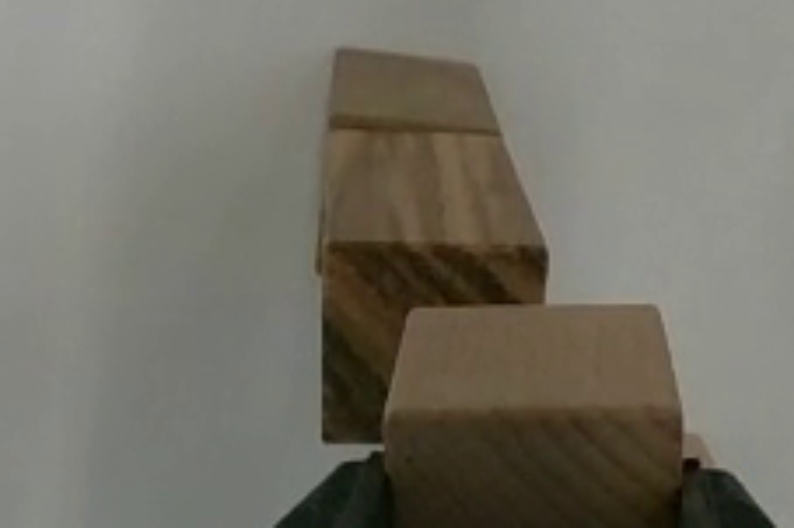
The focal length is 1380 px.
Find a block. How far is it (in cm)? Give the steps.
Pixel: (529, 417)
Endpoints: (393, 485), (680, 478)
Apparent size = √((680 − 393)² + (485 − 478)²) = 287 px
Real size ≈ 3.0 cm
Depth = focal length × real size / apparent size = 1380 × 3.0 / 287 = 14.4 cm
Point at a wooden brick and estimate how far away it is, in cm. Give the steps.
Pixel: (428, 215)
Endpoints: (323, 288), (543, 288)
Apparent size = 543 − 323 = 220 px
Real size ≈ 2.9 cm
Depth = focal length × real size / apparent size = 1380 × 2.9 / 220 = 18.2 cm
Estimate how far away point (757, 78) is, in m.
0.30
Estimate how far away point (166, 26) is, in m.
0.28
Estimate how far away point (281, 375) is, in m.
0.31
